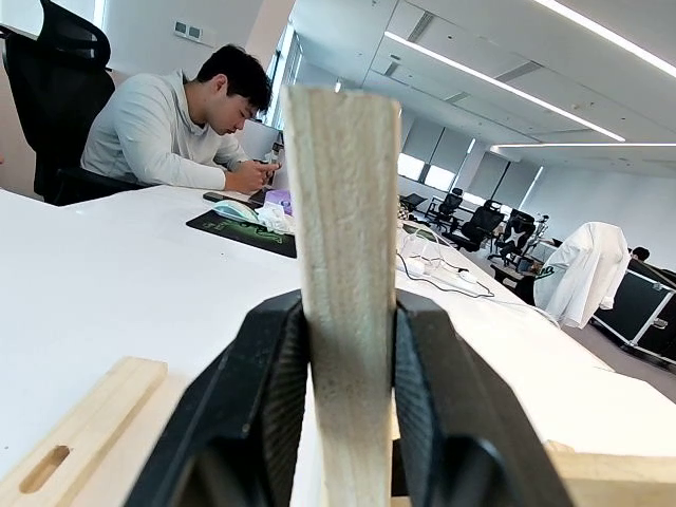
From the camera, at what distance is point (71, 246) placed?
0.438 metres

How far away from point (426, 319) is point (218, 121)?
125.1 centimetres

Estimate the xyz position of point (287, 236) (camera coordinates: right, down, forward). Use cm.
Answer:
(-15.2, -10.9, 84.7)

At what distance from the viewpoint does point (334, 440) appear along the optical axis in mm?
94

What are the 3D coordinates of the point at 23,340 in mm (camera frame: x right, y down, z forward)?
(-279, 55, 275)

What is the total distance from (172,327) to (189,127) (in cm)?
100.5

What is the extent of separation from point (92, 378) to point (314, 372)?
10.93 inches

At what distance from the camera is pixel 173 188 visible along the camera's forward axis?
35.26 inches

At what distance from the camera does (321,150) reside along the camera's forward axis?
0.069 m

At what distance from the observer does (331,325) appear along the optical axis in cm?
8.0

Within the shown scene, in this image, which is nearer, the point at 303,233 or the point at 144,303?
the point at 303,233

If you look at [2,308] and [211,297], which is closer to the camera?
[2,308]

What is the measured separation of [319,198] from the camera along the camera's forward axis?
72mm

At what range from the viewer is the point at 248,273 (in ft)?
1.832

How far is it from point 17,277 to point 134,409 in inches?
9.60

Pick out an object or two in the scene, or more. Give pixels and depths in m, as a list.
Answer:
- leg (344,263): 0.075 m

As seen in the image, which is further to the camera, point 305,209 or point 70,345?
point 70,345

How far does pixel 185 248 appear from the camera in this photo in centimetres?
55.7
